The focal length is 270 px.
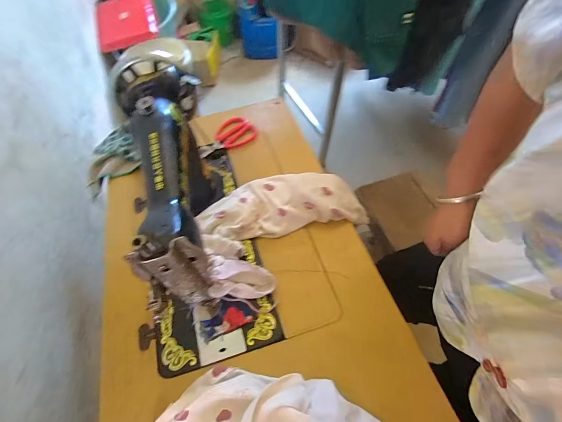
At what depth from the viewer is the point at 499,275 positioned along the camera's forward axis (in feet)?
0.589

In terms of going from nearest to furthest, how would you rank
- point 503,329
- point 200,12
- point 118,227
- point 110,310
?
1. point 503,329
2. point 110,310
3. point 118,227
4. point 200,12

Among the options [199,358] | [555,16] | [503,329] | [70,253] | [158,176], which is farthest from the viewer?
[70,253]

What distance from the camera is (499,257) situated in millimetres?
185

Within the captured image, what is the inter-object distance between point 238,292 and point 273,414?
0.510ft

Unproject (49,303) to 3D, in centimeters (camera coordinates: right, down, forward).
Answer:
(-44.5, 17.8, 49.1)

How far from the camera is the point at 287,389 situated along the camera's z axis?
304mm

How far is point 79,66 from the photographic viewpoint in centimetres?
95.2

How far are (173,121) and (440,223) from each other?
39.9 cm

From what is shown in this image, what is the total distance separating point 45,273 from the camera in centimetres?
51.1

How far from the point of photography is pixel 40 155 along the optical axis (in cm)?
60.9

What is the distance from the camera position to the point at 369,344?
385 mm

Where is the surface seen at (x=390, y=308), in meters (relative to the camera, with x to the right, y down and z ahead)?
(0.164, 0.147, 0.410)

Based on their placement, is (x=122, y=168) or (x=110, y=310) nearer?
(x=110, y=310)

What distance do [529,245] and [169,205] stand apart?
0.993 feet

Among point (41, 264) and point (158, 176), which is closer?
point (158, 176)

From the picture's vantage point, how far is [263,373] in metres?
0.344

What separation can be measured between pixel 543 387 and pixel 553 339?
0.029 metres

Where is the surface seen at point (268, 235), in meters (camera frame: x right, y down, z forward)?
(-0.022, 0.042, 0.453)

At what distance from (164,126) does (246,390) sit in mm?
348

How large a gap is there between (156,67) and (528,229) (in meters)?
0.474

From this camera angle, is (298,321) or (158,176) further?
(298,321)

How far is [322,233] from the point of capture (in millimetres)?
456
